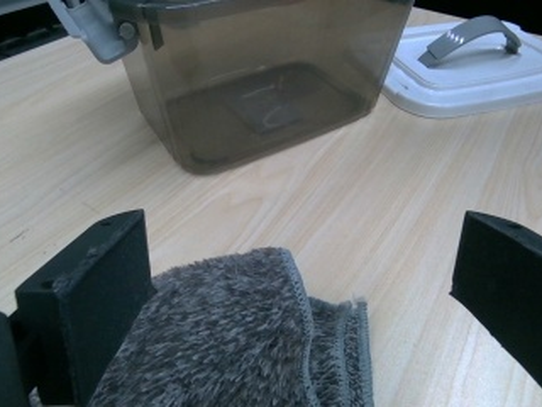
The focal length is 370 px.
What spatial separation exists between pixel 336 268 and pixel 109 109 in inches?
10.19

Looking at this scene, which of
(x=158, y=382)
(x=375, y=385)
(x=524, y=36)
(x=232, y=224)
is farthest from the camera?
(x=524, y=36)

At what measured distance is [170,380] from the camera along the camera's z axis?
0.131 meters

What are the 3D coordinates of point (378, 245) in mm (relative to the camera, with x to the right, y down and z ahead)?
(70, 27, 240)

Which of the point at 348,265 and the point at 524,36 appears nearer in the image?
the point at 348,265

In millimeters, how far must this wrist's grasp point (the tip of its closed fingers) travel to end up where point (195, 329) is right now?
63

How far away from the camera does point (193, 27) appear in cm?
19.4

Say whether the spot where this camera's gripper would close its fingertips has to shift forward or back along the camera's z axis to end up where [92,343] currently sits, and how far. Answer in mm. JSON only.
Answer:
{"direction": "back", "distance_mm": 48}

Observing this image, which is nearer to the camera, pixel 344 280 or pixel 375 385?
pixel 375 385

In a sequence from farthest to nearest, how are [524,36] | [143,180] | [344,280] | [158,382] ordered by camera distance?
[524,36] > [143,180] > [344,280] > [158,382]

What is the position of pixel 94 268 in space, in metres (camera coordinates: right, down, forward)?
(-0.032, 0.012, 0.067)

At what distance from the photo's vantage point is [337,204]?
10.39 inches

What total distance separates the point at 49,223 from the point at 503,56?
0.463 m

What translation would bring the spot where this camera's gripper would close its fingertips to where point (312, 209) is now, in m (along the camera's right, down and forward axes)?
(0.020, -0.003, 0.147)

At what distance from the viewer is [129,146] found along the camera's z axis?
306 millimetres

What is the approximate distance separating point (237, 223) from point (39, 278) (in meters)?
0.190

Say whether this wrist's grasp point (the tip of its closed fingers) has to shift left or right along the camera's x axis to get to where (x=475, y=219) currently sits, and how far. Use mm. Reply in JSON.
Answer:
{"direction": "right", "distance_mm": 40}

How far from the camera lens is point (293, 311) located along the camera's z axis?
0.471 feet

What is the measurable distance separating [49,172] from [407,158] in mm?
284

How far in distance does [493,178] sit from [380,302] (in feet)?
0.500

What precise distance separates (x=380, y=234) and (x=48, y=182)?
24.5cm

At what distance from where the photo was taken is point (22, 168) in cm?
28.5

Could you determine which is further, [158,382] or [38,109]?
[38,109]

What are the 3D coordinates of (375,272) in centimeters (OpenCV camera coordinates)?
(6.4, 4.2, 22.6)

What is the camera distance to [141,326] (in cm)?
15.6

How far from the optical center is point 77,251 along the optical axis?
0.228 ft

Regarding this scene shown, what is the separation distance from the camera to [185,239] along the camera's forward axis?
240 millimetres
